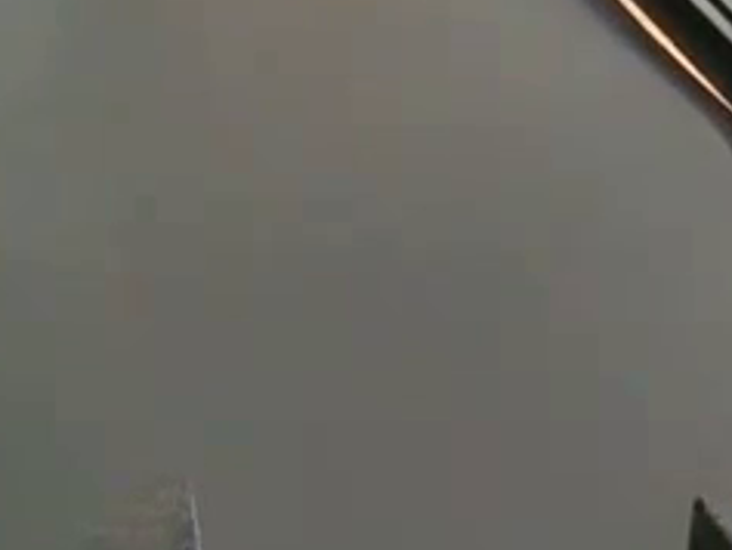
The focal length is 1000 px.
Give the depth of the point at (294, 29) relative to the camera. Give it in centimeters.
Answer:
38.8 cm
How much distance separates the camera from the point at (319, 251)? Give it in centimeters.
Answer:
32.3 cm
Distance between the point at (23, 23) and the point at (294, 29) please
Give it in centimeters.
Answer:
9.7 cm
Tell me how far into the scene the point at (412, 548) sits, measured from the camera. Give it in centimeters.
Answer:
26.4 cm
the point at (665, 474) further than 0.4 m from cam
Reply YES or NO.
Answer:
NO
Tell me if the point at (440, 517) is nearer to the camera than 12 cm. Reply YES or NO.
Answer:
NO
